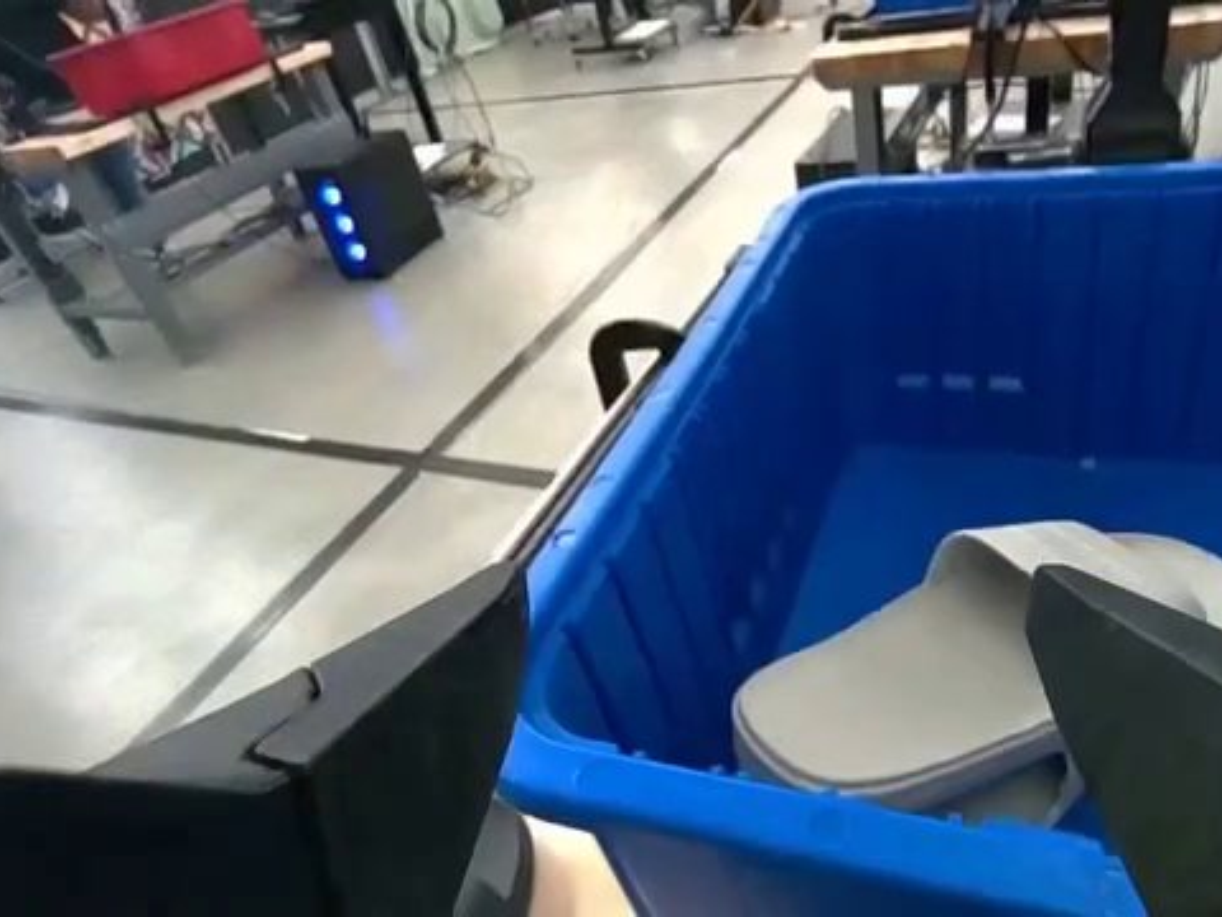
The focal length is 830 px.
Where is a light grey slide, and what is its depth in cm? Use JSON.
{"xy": [897, 717], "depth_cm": 32.1}
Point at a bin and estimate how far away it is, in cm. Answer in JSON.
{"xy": [1195, 352], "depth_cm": 49.0}
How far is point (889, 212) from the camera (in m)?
0.512
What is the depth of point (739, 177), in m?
3.774
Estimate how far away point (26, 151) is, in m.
2.680
